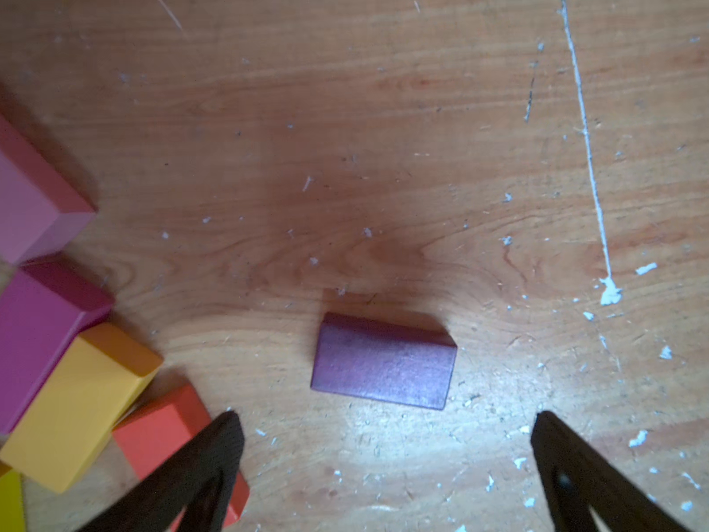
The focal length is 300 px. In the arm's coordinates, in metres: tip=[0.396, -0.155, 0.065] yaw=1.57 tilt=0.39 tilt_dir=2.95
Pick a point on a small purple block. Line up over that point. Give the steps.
Small purple block: at (383, 361)
Where the gripper would land: (379, 378)
Gap right in the picture ≈ 0.002 m
Gap up in the picture ≈ 0.007 m
Picture right, in the arm's axes = (cos(yaw), sin(yaw)) = (cos(1.57), sin(1.57)) = (0.001, 1.000)
Picture up, in the arm's axes = (-sin(yaw), cos(yaw)) = (-1.000, 0.001)
Move = gap right × picture right + gap up × picture up = 0.002 × (0.001, 1.000) + 0.007 × (-1.000, 0.001) = (-0.007, 0.002) m
Target = tip + move = (0.396, -0.155) + (-0.007, 0.002) = (0.389, -0.153) m
Length of the move = √((-0.007)² + 0.002²) = 0.007 m
Already lined up (within 0.02 m)? 0.007 < 0.02, so yes
